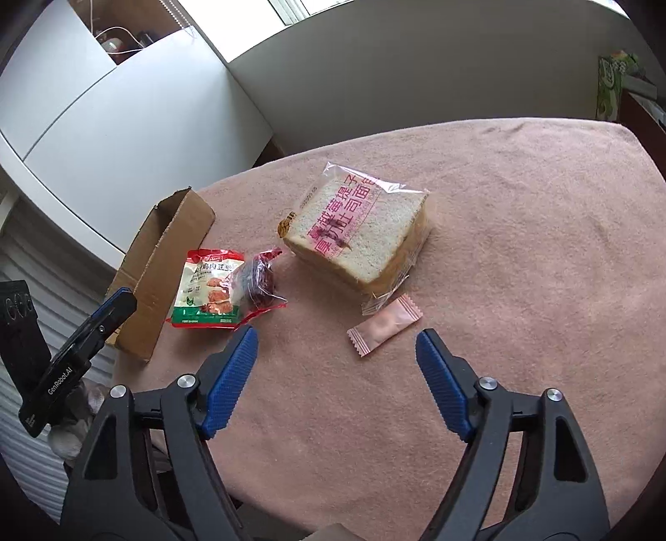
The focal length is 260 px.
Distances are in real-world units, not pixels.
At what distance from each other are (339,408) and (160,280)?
11.03 inches

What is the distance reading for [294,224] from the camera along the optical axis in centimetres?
21.1

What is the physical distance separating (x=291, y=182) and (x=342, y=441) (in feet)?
0.95

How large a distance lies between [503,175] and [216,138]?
687 millimetres

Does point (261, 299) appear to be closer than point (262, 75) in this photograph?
Yes

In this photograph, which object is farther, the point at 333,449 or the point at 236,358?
the point at 333,449

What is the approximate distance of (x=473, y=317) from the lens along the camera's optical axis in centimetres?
14.4

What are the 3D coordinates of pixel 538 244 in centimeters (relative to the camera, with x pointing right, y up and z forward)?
(14.9, 1.3, 14.4)

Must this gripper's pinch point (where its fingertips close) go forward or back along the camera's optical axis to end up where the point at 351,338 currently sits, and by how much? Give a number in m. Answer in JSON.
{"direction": "forward", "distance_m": 0.041}

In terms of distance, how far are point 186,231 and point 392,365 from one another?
317 mm

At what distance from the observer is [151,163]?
17.24 inches

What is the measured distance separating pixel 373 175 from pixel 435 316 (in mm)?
161

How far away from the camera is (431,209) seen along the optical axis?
202 mm

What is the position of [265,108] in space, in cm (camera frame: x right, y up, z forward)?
(-22.7, 51.2, 72.1)

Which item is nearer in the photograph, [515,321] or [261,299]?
[515,321]

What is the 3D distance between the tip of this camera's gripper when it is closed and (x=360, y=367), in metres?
0.05

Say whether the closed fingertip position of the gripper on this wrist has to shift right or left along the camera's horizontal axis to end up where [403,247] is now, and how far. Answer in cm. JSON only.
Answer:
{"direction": "right", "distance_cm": 4.5}

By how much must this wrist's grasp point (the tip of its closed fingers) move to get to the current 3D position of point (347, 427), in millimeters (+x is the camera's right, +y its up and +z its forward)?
(8, -70, 12)

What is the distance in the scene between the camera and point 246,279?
8.25 inches

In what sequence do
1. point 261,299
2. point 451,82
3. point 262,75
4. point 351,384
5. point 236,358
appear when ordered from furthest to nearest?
point 262,75 > point 451,82 > point 261,299 > point 351,384 > point 236,358

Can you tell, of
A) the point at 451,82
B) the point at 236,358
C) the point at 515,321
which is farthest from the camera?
the point at 451,82

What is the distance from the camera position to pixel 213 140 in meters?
0.59

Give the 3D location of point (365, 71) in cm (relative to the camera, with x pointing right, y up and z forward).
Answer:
(8.6, 52.0, 55.2)

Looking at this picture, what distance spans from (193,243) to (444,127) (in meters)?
0.37

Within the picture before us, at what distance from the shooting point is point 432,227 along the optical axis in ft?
0.64

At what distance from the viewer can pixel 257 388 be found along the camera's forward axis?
0.18 meters

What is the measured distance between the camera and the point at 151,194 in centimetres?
44.8
